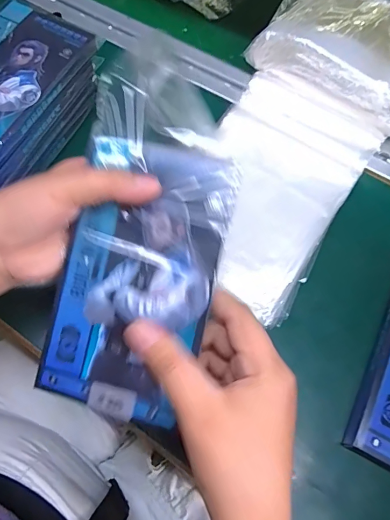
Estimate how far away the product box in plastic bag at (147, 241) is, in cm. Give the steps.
Opposite edges: (169, 55), (98, 412)
True size ≈ 22.4 cm
Size in pixels = sqrt((169 - 98)^2 + (412 - 55)^2) = 364 px
Focal length ≈ 400 px
Depth = focal length * true size / size in pixels = 400 * 22.4 / 364 = 24.6 cm
